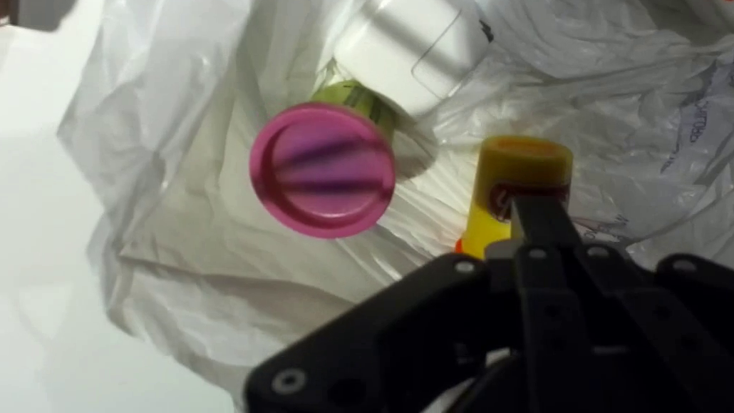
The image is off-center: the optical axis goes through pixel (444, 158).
Question: pos of the yellow jar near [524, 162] relative to cam, x forward, y right, z down, in inches
Answer: (7.1, 1.1, 0.0)

